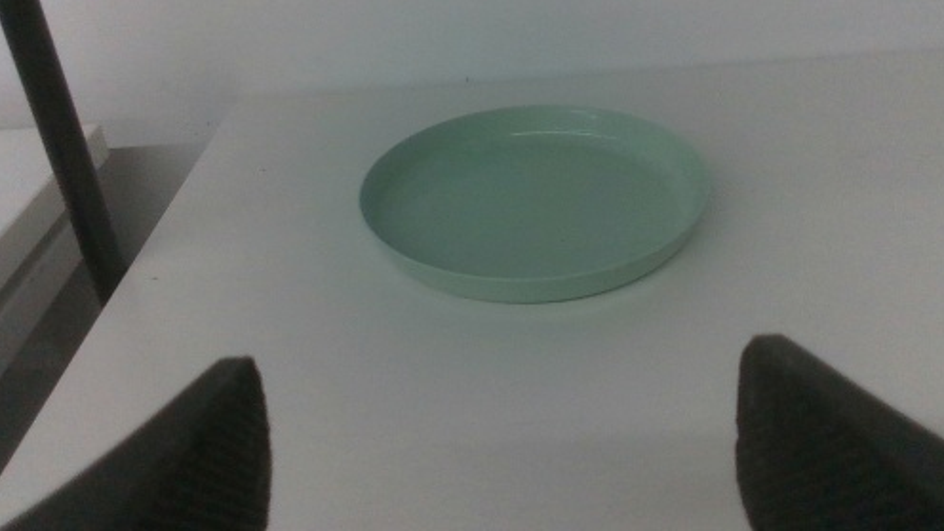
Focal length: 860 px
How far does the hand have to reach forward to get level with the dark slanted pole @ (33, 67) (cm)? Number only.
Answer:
29.2
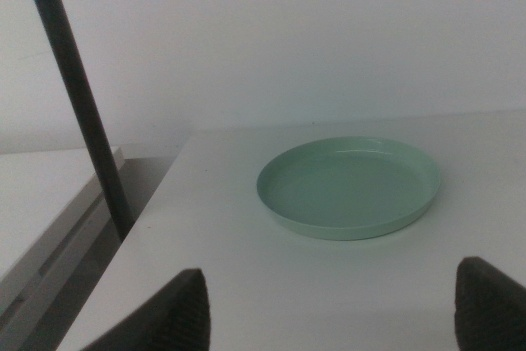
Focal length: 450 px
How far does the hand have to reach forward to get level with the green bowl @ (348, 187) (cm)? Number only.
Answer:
34.9
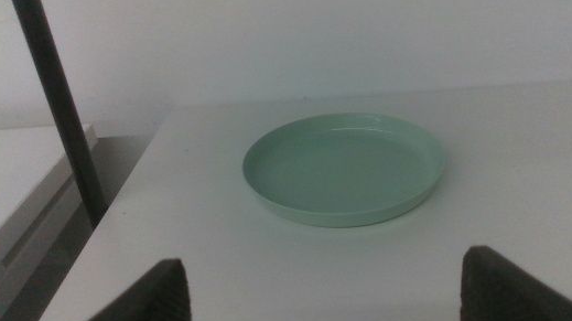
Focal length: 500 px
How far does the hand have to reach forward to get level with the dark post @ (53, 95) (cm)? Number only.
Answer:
29.2
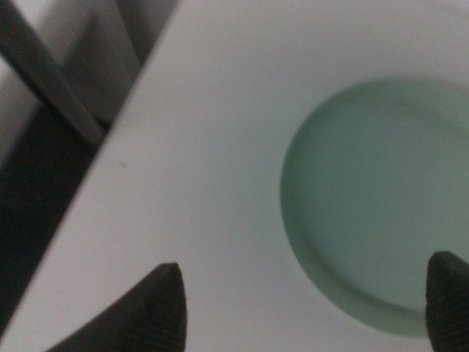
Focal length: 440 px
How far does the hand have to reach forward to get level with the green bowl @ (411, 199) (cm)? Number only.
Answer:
20.3
